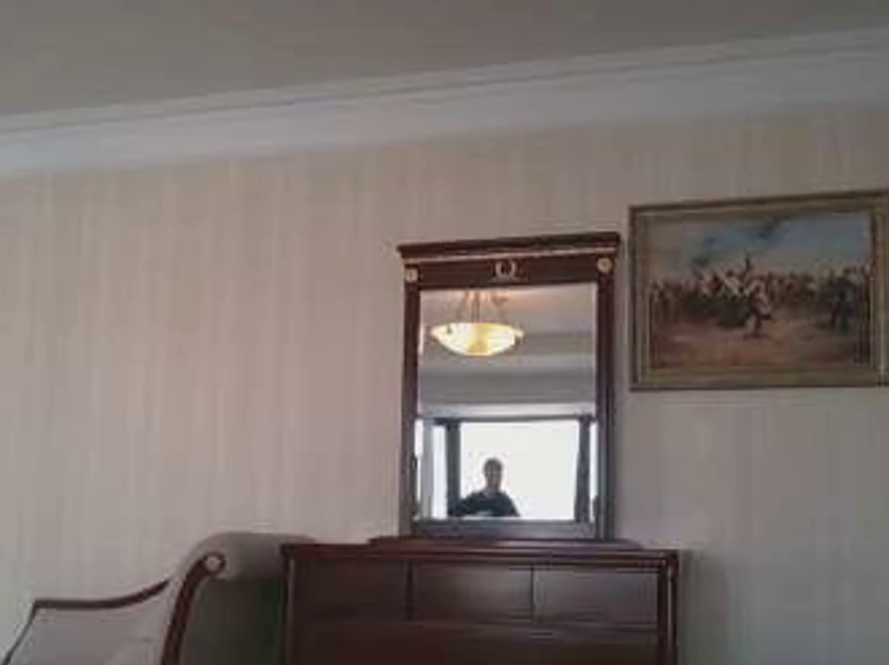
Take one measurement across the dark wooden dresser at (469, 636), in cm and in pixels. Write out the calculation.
Real size ~ 113.2 cm
Edge pixels: (285, 624), (678, 651)
Size in the image = sqrt((678 - 285)**2 + (651 - 624)**2) = 394 px
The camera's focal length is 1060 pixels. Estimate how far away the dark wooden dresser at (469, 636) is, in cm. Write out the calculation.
Depth = focal length * real size / size in the image = 1060 * 113.2 / 394 = 304.5 cm
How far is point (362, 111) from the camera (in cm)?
369.6
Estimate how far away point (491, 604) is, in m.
2.95
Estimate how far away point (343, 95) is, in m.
3.69
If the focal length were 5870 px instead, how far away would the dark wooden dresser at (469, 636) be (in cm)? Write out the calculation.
Depth = focal length * real size / size in the image = 5870 * 113.2 / 394 = 1686.5 cm
